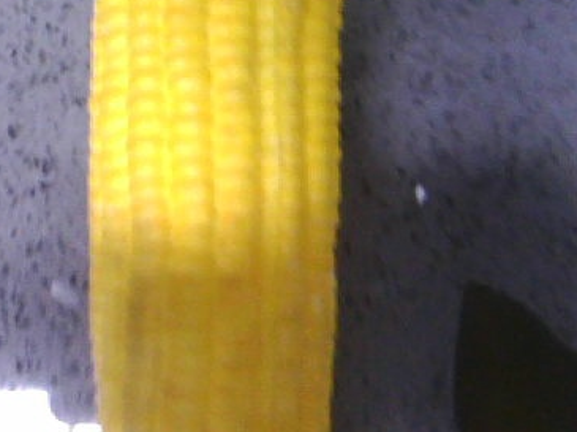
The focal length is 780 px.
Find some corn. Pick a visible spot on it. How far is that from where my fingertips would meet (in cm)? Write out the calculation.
Where the fingertips would meet: pixel (225, 374), depth ≈ 11.7 cm
Corn: pixel (215, 146), depth ≈ 14.0 cm
Forward = object depth - fingertip depth = 14.0 - 11.7 = 2.3 cm
Right of the fingertips ≈ -0.1 cm
Down from the fingertips ≈ -3.4 cm
Straight-line distance = sqrt(forward^2 + right^2 + down^2) = sqrt(2.3^2 + (-0.1)^2 + (-3.4)^2) = 4.1 cm
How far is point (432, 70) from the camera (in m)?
0.186
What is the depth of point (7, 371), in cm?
18.0
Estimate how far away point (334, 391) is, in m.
0.179
